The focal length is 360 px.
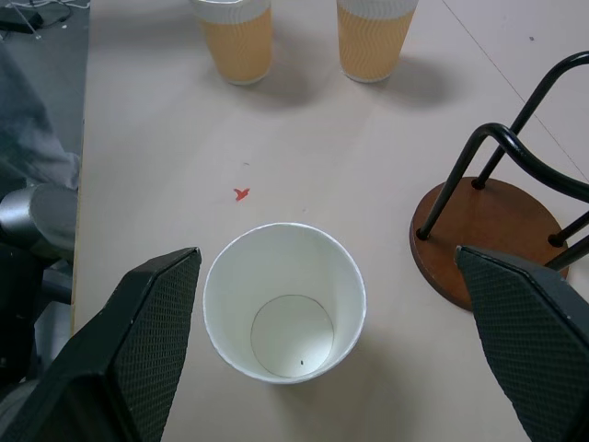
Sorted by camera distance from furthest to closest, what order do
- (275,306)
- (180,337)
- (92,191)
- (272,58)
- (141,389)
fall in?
(272,58) → (92,191) → (275,306) → (180,337) → (141,389)

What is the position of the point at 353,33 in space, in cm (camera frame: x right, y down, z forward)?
(5.6, -16.0, 30.8)

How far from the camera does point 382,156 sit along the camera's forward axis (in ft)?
0.998

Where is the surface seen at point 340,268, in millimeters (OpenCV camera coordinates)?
(26, 24, 184)

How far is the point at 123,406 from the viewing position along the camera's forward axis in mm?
59

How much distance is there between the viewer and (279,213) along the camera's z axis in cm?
27.9

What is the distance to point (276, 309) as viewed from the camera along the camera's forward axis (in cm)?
24.3

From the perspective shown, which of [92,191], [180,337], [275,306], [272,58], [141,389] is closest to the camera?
[141,389]

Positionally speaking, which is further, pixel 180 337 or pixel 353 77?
pixel 353 77

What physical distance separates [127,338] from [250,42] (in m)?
0.307

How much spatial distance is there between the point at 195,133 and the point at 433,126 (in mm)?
211

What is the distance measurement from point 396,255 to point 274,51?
0.246m

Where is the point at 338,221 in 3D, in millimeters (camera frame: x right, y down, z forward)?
(37, 1, 276)

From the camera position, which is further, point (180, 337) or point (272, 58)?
point (272, 58)

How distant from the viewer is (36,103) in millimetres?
803

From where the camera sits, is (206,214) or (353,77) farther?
(353,77)

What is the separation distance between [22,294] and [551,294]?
0.428m

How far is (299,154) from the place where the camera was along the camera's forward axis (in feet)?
1.009

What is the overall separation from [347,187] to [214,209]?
106 millimetres

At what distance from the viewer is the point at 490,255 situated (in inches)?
3.51

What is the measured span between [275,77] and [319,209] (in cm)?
15.5

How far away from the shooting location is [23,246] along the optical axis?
1.310 ft

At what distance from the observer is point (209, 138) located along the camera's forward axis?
1.046 ft
